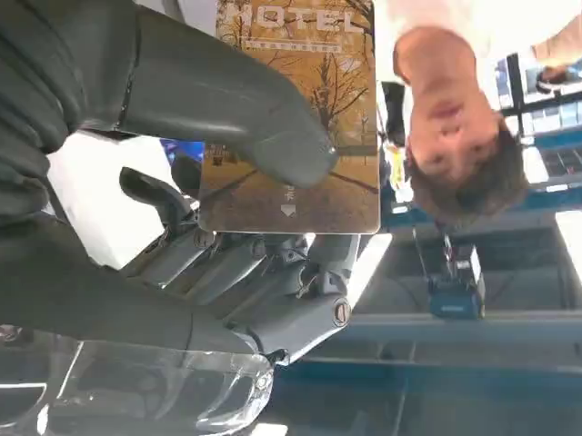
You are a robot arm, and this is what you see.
depth from camera for pixel [462, 282]

Roughly 1.95 m from the viewpoint.

Work out how far pixel [135, 248] is from the camera's viewpoint.

Somewhere near 3.30 m.

Next, the distance between pixel [462, 282] and pixel [472, 293].

Around 0.07 m.

Tell me how far into the scene pixel [71, 191] sits, measured from the camera.

Its depth is about 3.10 m.

is pixel [472, 293] closer than 0.9 m to the camera
Return a boolean.

false

I want to know how far pixel [71, 191] is from pixel [135, 248].

Roughly 0.63 m in a straight line.

